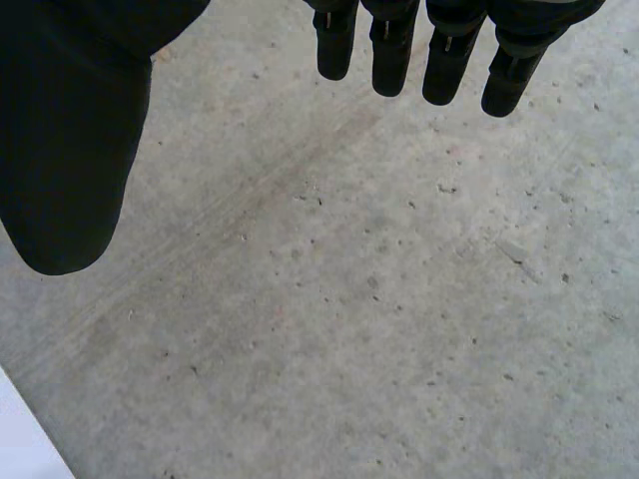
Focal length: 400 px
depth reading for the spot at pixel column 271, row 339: 48.3 cm
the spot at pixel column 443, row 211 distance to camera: 53.2 cm
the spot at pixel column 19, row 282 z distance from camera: 49.5 cm
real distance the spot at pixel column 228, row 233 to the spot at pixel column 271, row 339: 14.9 cm
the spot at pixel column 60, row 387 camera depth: 46.3 cm
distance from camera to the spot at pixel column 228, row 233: 51.8 cm
